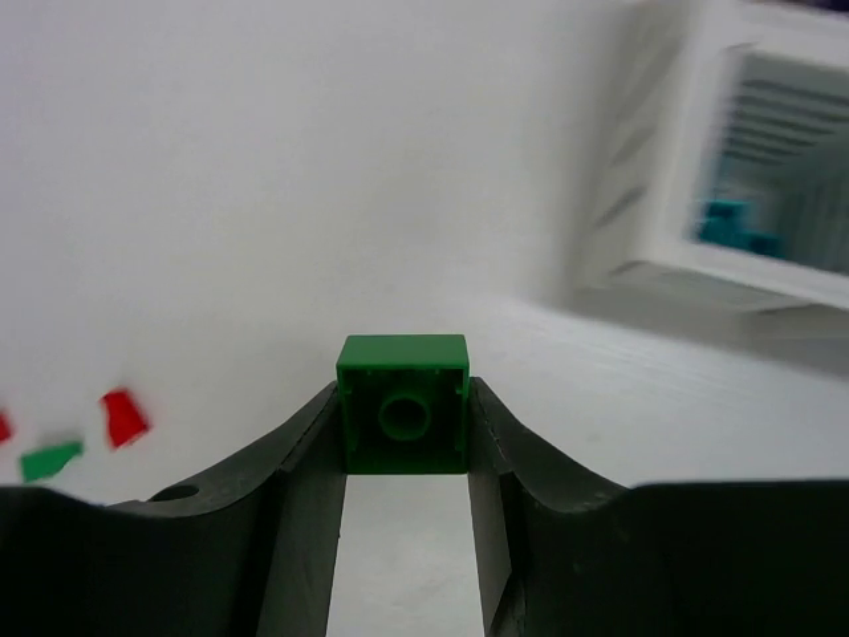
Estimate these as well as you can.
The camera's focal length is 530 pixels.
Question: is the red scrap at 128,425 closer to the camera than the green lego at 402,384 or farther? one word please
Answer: farther

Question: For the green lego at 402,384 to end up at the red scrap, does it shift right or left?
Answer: left

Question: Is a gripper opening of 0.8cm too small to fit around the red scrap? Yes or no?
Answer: yes

